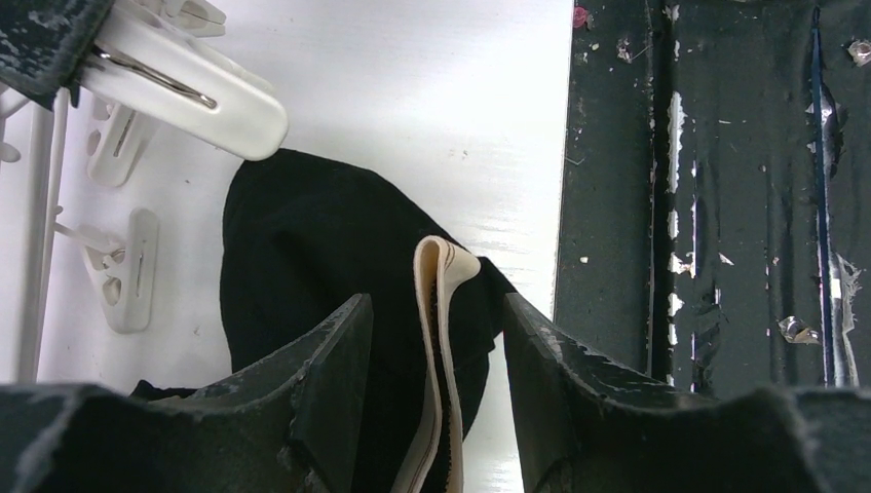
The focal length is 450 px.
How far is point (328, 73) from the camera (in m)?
0.214
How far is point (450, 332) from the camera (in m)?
0.166
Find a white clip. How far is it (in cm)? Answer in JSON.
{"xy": [119, 259], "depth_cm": 20.1}
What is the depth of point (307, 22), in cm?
22.0
